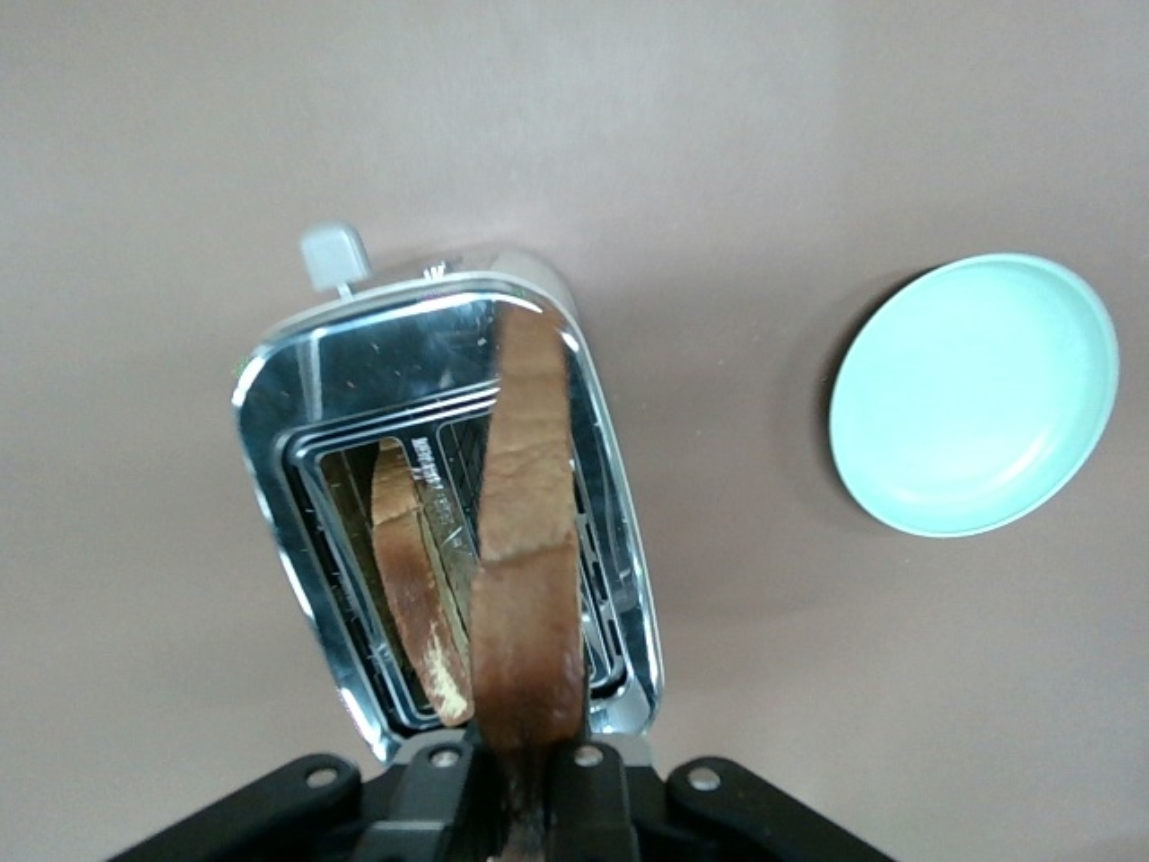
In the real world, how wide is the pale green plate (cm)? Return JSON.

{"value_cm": 20.3}

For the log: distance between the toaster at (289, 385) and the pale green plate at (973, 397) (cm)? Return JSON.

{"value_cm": 44.7}

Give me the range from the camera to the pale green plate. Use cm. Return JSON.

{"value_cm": 48.8}

